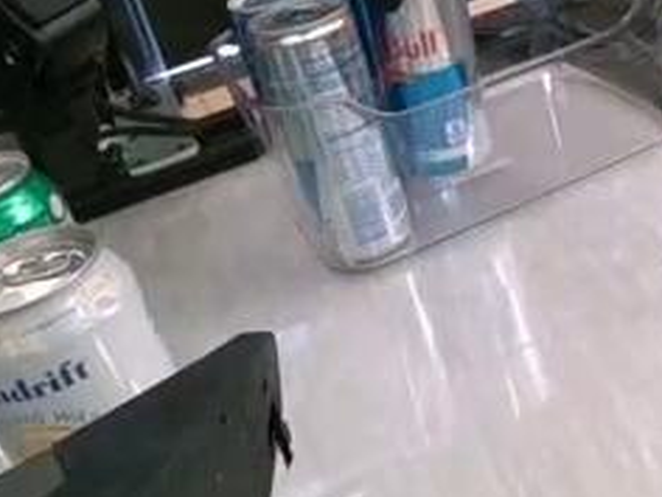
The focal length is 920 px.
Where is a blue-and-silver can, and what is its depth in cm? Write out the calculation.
Position in the image: (419, 32)
Opposite edges: (378, 53), (473, 38)
Size in the image = √((473 - 378)² + (53 - 38)²) = 96 px
Actual size ≈ 5.1 cm
Distance from the camera = focal length · actual size / size in the image = 920 · 5.1 / 96 = 48.9 cm
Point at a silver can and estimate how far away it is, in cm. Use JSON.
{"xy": [57, 352], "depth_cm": 29.5}
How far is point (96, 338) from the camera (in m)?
0.30
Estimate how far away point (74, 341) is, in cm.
29.7
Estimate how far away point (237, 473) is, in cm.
8.9
